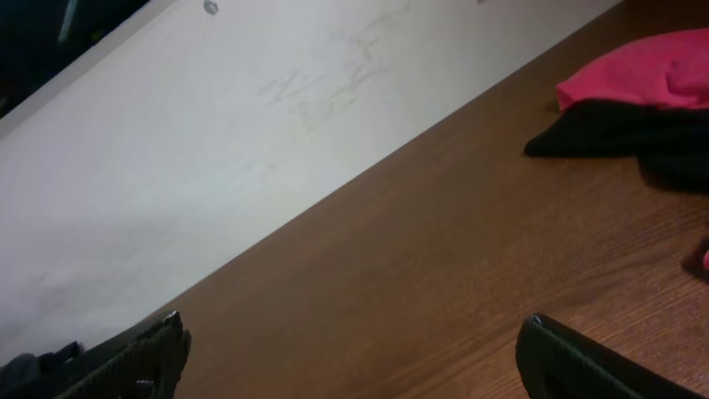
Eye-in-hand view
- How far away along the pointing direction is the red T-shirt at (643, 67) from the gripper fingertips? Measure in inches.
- 12.1 in forward.
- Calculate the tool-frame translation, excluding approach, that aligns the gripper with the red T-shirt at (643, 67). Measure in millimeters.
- You'd move 288 mm to the right and 43 mm up.
